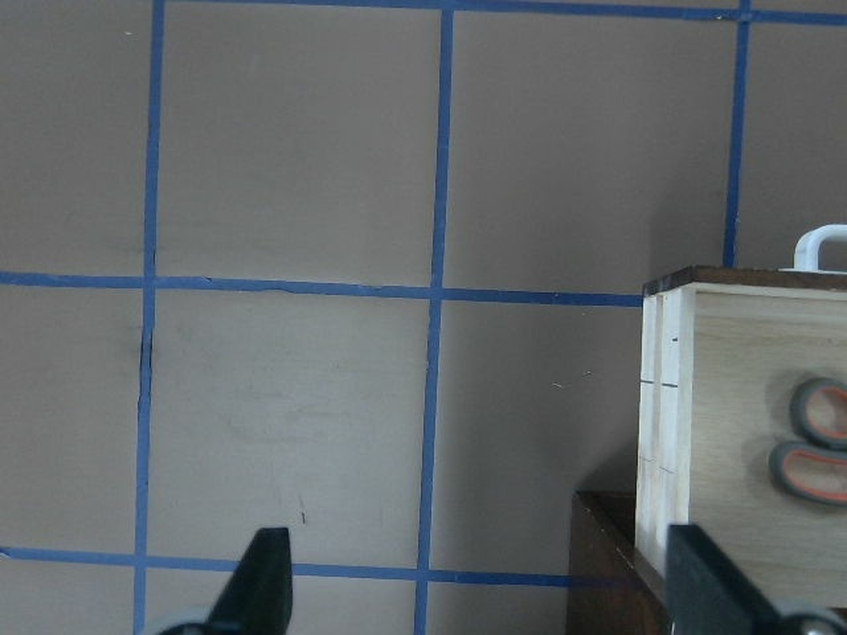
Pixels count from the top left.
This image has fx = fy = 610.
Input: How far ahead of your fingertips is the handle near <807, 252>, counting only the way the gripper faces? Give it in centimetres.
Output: 21.2 centimetres in the pointing direction.
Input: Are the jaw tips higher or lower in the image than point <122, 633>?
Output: In the image, the jaw tips appear higher than point <122, 633>.
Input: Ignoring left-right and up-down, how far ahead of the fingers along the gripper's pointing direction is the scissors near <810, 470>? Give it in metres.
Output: That'd be 0.221 metres.
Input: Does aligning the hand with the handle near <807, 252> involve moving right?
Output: Yes.
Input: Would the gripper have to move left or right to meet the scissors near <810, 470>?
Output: Right.
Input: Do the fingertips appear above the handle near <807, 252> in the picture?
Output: No.
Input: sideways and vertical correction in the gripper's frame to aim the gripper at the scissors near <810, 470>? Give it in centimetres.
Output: Move the gripper 23.1 centimetres right and 6.2 centimetres down.
